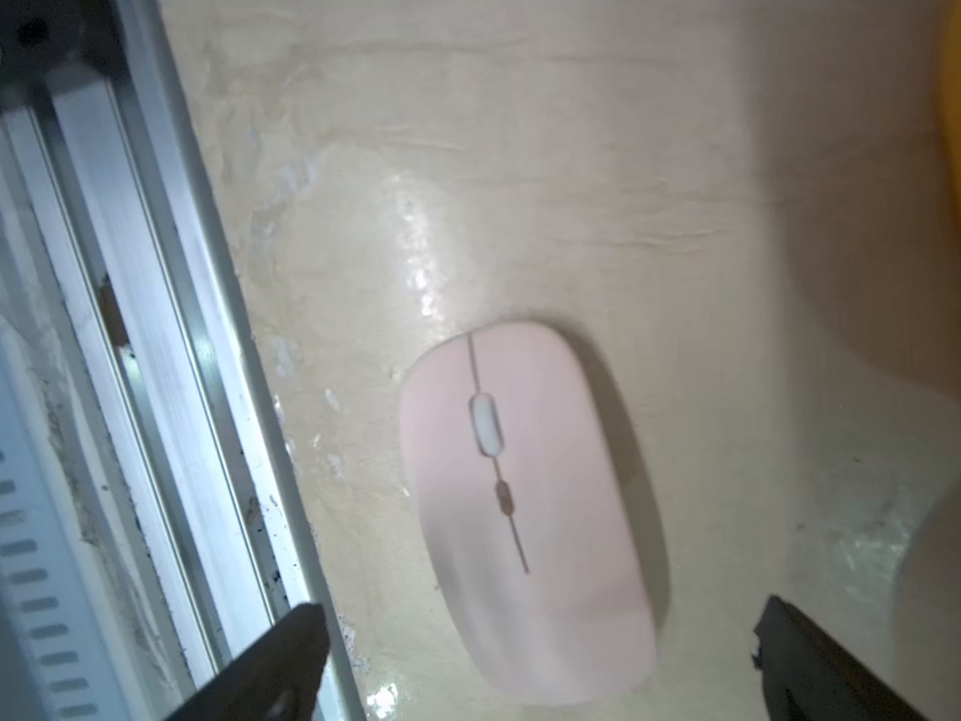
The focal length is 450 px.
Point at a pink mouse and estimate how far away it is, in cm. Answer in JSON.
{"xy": [510, 475], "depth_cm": 12.8}
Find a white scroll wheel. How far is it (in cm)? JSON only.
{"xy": [484, 402], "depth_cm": 12.8}
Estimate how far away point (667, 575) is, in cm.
14.2
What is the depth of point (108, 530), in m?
0.164
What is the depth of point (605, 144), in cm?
12.5
